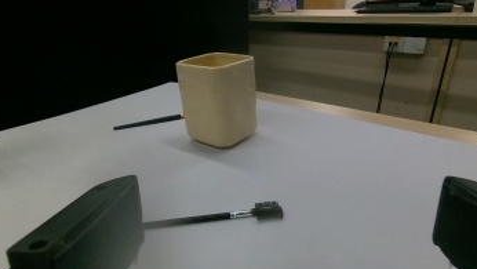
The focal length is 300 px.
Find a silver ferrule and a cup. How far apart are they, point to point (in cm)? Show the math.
Silver ferrule: pixel (239, 214), depth ~ 28.7 cm
Cup: pixel (217, 82), depth ~ 35.8 cm
Difference across the image ~ 15.0 cm
Depth difference = 35.8 - 28.7 = 7.1 cm
Distance = sqrt(difference across the image**2 + depth difference**2) = sqrt(15.0**2 + 7.1**2) = 16.6 cm
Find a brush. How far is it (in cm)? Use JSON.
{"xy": [268, 210], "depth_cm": 28.6}
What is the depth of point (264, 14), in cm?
140.3
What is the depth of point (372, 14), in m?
1.133
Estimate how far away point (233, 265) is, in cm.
23.4
